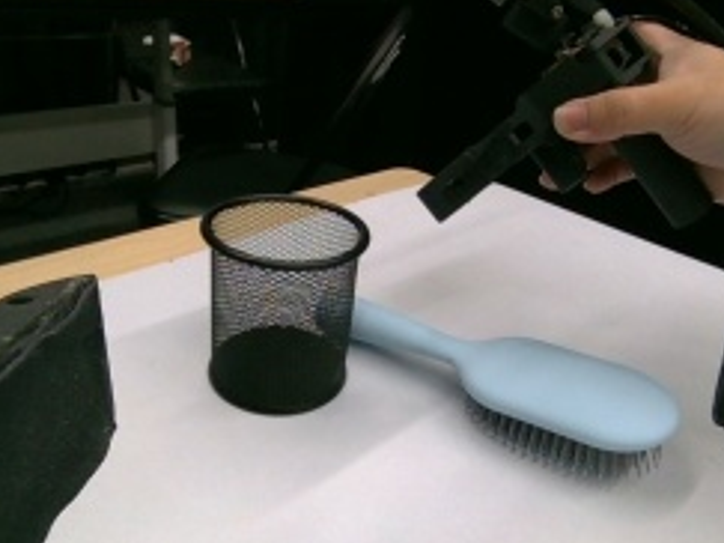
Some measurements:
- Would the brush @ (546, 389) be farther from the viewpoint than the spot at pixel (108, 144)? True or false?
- false
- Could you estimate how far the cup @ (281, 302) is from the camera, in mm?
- 326 millimeters
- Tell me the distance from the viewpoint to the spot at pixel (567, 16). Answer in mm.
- 332 millimeters
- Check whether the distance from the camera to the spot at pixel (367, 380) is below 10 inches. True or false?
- false
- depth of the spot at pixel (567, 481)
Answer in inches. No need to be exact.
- 13 inches
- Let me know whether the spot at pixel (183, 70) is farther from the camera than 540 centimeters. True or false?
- false
